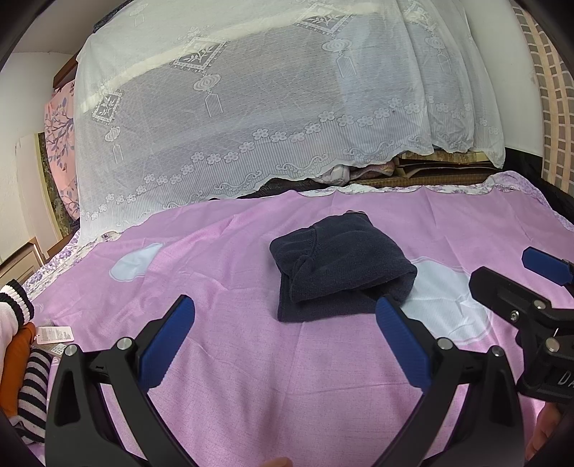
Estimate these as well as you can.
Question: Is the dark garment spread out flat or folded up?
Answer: It is loosely folded up into a bundle.

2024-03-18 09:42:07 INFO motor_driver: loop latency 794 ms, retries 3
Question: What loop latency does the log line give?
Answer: 794 ms

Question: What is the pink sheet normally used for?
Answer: It is normally used to cover a bed or mattress.

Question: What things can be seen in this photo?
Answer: There is a dark garment on a pink sheet, a white lace cloth draped at the back, striped and orange fabric at the left, a white tag, and black and blue gripper parts.

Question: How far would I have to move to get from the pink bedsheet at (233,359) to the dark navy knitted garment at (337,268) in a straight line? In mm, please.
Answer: That's roughly 152 millimeters.

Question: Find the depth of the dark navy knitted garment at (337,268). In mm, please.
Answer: I'd say 243 millimeters.

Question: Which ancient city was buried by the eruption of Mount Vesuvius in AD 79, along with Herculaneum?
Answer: Pompeii was buried along with Herculaneum.

